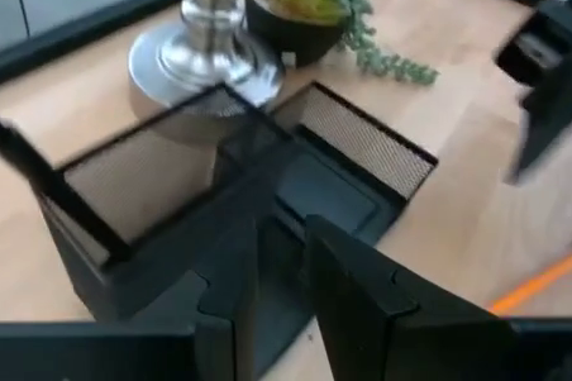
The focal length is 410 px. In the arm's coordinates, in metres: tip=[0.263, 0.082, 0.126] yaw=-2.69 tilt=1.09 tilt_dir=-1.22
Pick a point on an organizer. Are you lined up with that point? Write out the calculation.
Organizer: pixel (244, 195)
Where the gripper would land if it went straight down: (213, 369)
Gap right in the image ≈ 0.004 m
Gap up in the image ≈ 0.056 m
Image right, in the arm's axes = (cos(yaw), sin(yaw)) = (cos(-2.69), sin(-2.69)) = (-0.900, -0.436)
Image up, in the arm's axes = (-sin(yaw), cos(yaw)) = (0.436, -0.900)
Move = gap right · image right + gap up · image up = 0.004 · (-0.900, -0.436) + 0.056 · (0.436, -0.900) = (0.021, -0.052) m
New position = tip + move = (0.263, 0.082) + (0.021, -0.052) = (0.284, 0.030) m
Length of the move = √(0.021² + (-0.052)²) = 0.056 m
Lined up (within 0.02 m)? 0.056 ≥ 0.02, so no
